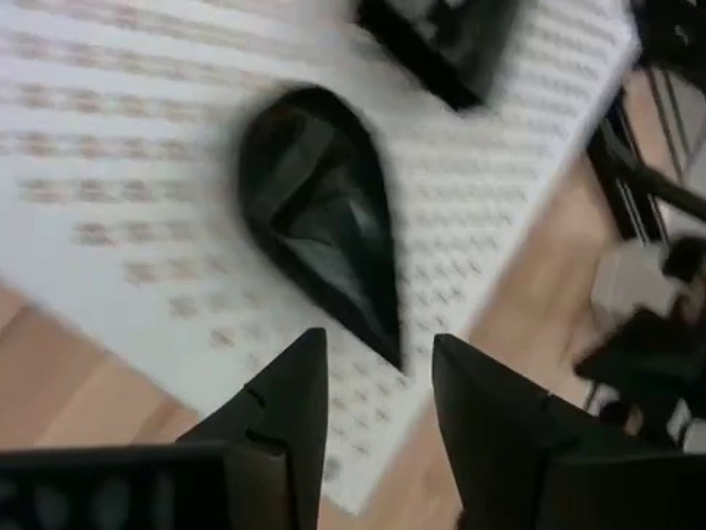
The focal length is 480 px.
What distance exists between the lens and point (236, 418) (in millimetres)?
65

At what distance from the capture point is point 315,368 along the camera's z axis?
0.278 feet

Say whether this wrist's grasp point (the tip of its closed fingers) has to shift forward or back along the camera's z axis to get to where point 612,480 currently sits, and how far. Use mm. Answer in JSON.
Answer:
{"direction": "back", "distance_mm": 61}

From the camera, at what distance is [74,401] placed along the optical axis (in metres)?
0.263

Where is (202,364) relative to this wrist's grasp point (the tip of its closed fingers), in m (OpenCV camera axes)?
(-0.054, 0.011, 0.036)

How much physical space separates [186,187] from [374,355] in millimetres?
97

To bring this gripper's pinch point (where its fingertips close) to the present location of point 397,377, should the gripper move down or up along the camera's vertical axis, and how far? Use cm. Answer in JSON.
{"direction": "down", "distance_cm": 2.7}

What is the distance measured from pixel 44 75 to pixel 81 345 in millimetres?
191

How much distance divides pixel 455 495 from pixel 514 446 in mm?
475

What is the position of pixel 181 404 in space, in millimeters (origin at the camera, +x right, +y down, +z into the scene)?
(-52, 42, 143)

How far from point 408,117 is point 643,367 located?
26.3 centimetres

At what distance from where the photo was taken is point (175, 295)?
0.138 metres

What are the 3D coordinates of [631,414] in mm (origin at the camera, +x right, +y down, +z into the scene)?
(221, 118, 377)

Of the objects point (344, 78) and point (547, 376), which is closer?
point (344, 78)

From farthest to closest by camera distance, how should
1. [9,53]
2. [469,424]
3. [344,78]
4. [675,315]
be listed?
[675,315]
[344,78]
[9,53]
[469,424]

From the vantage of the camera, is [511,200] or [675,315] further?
[675,315]

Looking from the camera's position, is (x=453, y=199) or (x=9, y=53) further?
(x=453, y=199)

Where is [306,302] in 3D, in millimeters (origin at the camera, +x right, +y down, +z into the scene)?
(-16, 13, 167)

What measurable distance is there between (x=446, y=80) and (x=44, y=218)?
0.131 metres

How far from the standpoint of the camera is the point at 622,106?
1.897ft

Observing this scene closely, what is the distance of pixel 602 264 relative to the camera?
618 millimetres

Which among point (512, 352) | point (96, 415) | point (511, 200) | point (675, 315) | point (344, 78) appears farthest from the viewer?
point (512, 352)

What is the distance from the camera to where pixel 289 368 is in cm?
8.3

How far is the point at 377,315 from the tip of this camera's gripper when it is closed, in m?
0.057

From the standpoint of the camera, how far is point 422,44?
15.4cm

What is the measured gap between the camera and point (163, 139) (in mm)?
132

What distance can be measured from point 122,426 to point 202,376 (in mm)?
173
